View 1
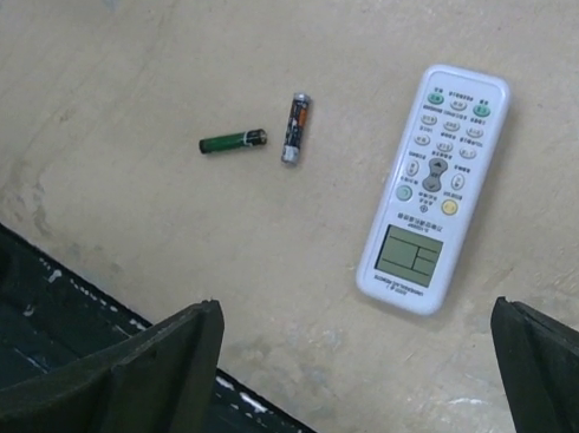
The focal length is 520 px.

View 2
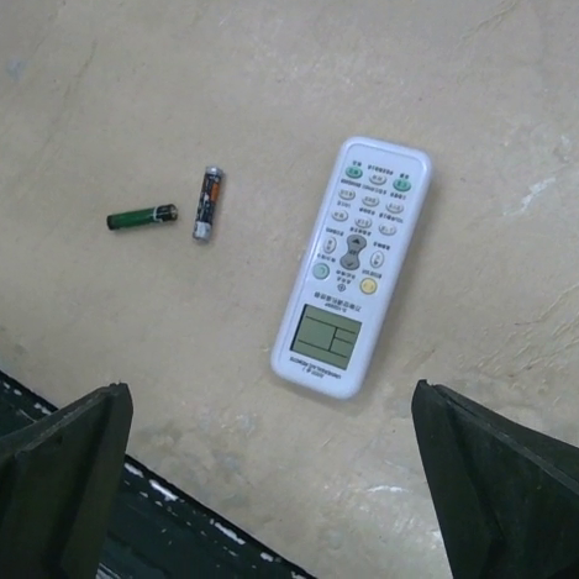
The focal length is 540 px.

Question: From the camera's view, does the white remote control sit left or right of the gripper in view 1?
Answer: right

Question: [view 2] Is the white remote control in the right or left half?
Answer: right

